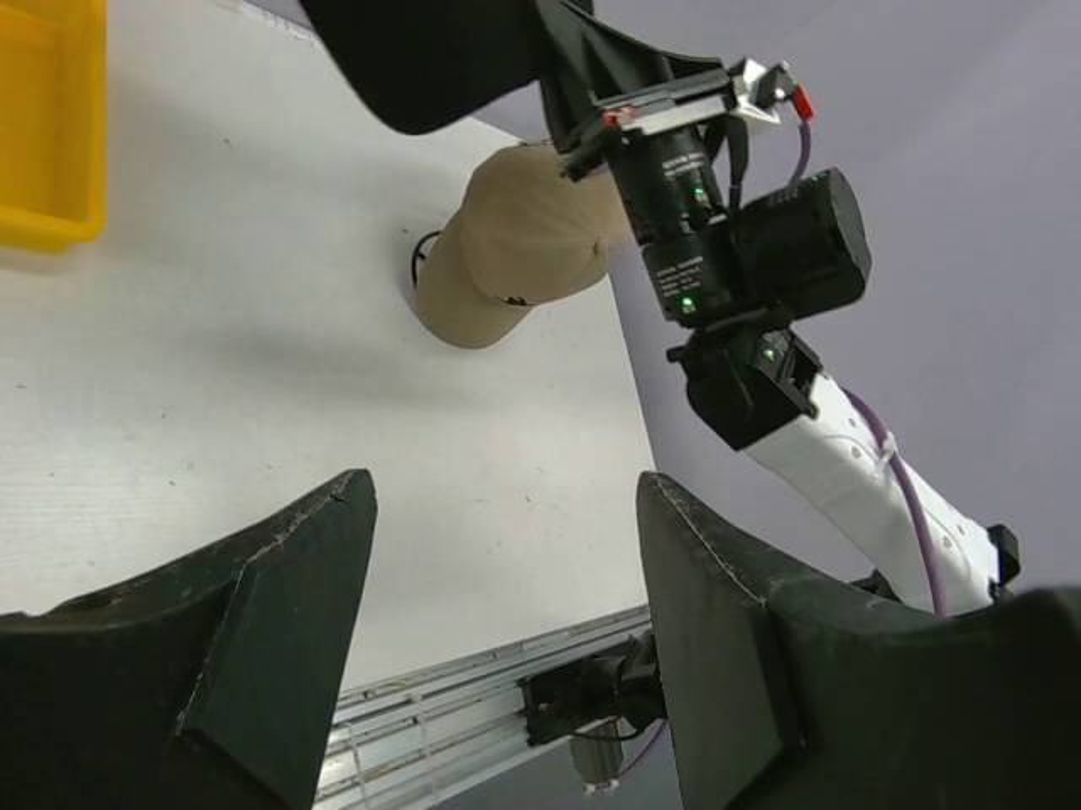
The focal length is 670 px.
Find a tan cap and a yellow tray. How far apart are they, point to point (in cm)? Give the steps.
Tan cap: at (531, 235), depth ~ 63.6 cm
Yellow tray: at (51, 37), depth ~ 55.4 cm
Gap in the image plane ~ 43.1 cm
Depth gap = 63.6 - 55.4 = 8.2 cm
Total distance = sqrt(gap in the image plane**2 + depth gap**2) = sqrt(43.1**2 + 8.2**2) = 43.9 cm
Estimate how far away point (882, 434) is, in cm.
43.9
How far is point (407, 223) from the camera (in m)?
0.79
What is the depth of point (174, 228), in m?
0.59
